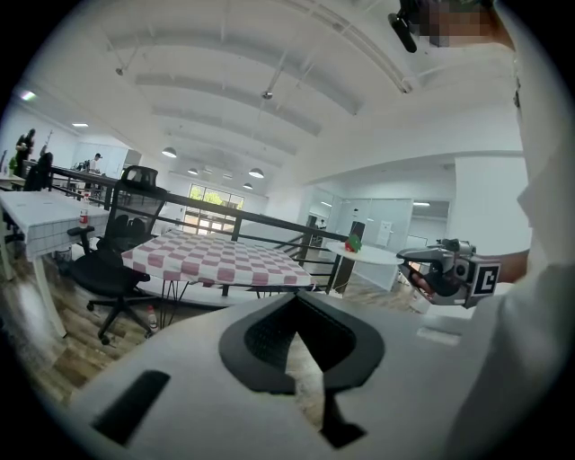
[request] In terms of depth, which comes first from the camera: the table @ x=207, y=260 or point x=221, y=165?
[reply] The table @ x=207, y=260 is closer.
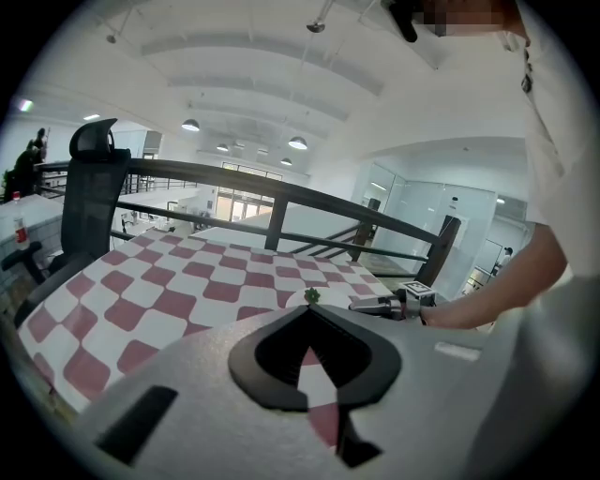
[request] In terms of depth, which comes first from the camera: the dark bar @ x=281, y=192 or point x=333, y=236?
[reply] The dark bar @ x=281, y=192 is closer.
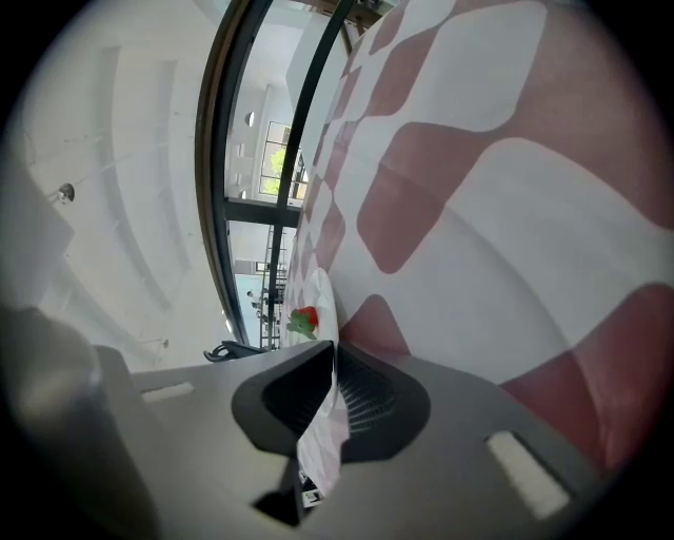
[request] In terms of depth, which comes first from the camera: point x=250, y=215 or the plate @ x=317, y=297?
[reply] The plate @ x=317, y=297 is closer.
